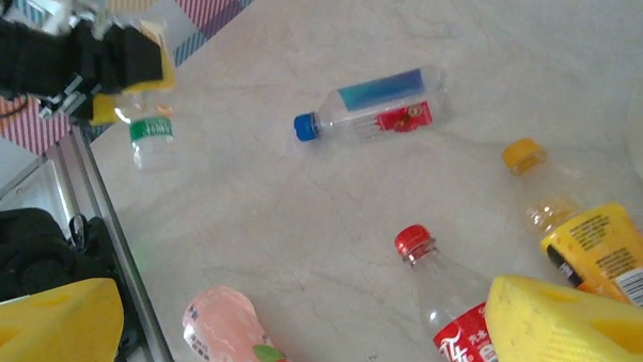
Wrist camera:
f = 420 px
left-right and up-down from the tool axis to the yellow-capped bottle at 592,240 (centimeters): right 20; down 11
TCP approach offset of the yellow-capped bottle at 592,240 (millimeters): 155
